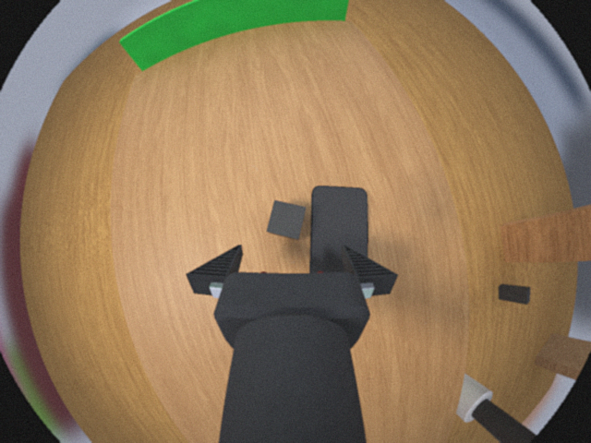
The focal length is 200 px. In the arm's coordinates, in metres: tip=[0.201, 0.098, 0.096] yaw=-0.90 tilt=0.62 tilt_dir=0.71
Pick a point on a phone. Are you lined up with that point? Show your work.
Phone: at (337, 225)
Where the gripper would land if lowered vertically: (293, 249)
Offset right in the picture ≈ 0.050 m
Offset up in the picture ≈ 0.028 m
Picture right, in the arm's axes = (cos(yaw), sin(yaw)) = (cos(-0.90), sin(-0.90)) = (0.622, -0.783)
Picture up, in the arm's axes = (-sin(yaw), cos(yaw)) = (0.783, 0.622)
Move = offset right × picture right + offset up × picture up = 0.050 × (0.622, -0.783) + 0.028 × (0.783, 0.622) = (0.053, -0.022) m
Target = tip + move = (0.201, 0.098) + (0.053, -0.022) = (0.254, 0.076) m
Length of the move = √(0.053² + (-0.022)²) = 0.057 m
Lined up (within 0.02 m)? 0.057 ≥ 0.02, so no
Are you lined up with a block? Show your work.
Block: at (286, 220)
Where the gripper would land if lowered vertically: (293, 249)
Offset right in the picture ≈ -0.007 m
Offset up in the picture ≈ 0.030 m
Picture right, in the arm's axes = (cos(yaw), sin(yaw)) = (cos(-0.90), sin(-0.90)) = (0.622, -0.783)
Picture up, in the arm's axes = (-sin(yaw), cos(yaw)) = (0.783, 0.622)
Move = offset right × picture right + offset up × picture up = -0.007 × (0.622, -0.783) + 0.030 × (0.783, 0.622) = (0.019, 0.024) m
Target = tip + move = (0.201, 0.098) + (0.019, 0.024) = (0.220, 0.122) m
Length of the move = √(0.019² + 0.024²) = 0.031 m
Lined up (within 0.02 m)? 0.031 ≥ 0.02, so no
